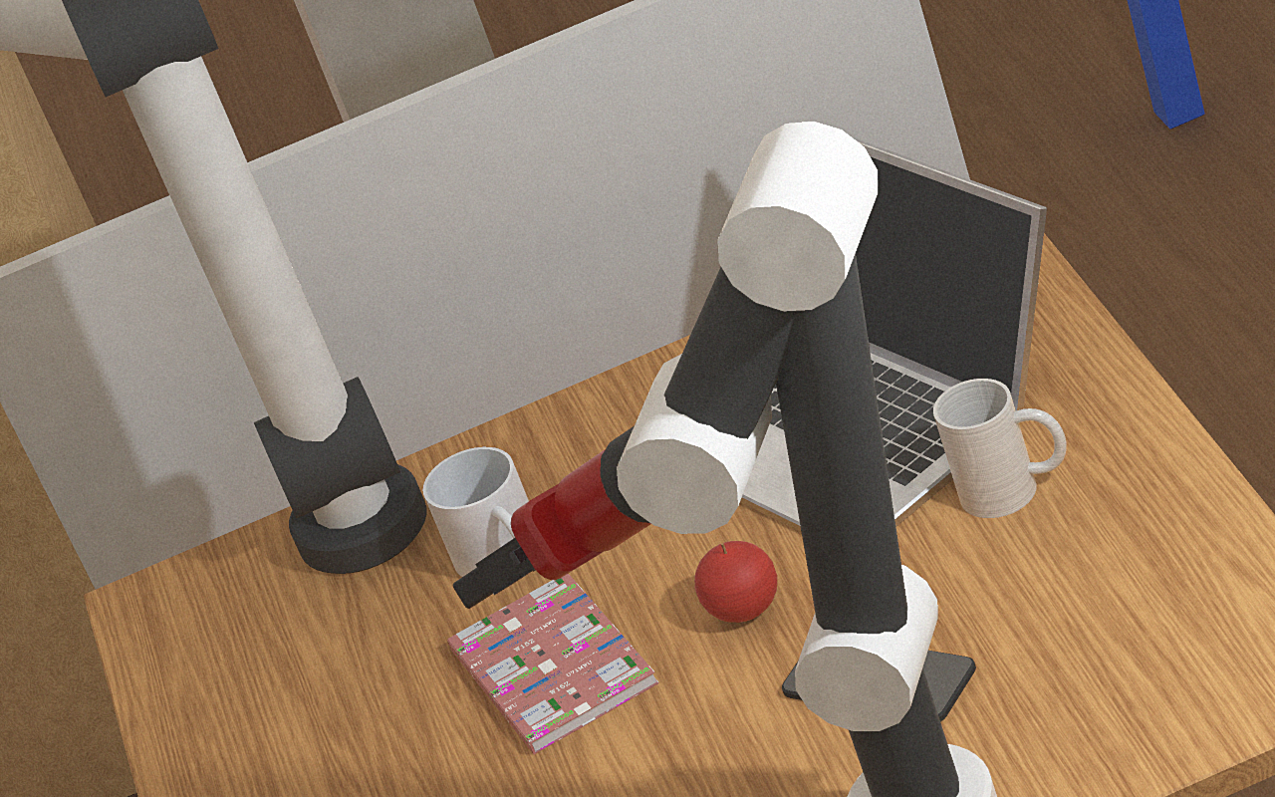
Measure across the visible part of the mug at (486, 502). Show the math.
Real size: about 8.2 cm
Endpoints: (436, 524), (522, 488)
Size in the image = sqrt((522 - 436)^2 + (524 - 488)^2) = 93 px
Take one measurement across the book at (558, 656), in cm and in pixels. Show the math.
Real size: about 12.2 cm
Endpoints: (489, 697), (613, 626)
Size in the image = sqrt((613 - 489)^2 + (697 - 626)^2) = 143 px
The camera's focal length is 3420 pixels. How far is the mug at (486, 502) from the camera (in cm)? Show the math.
Depth = focal length * real size / size in the image = 3420 * 8.2 / 93 = 301.5 cm
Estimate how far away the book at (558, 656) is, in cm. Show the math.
Depth = focal length * real size / size in the image = 3420 * 12.2 / 143 = 291.8 cm
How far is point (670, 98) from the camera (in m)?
3.321
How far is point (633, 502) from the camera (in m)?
2.355
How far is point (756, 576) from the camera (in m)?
2.830
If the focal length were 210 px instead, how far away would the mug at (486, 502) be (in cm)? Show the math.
Depth = focal length * real size / size in the image = 210 * 8.2 / 93 = 18.5 cm
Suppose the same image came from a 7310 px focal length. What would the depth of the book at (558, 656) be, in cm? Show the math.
Depth = focal length * real size / size in the image = 7310 * 12.2 / 143 = 623.7 cm
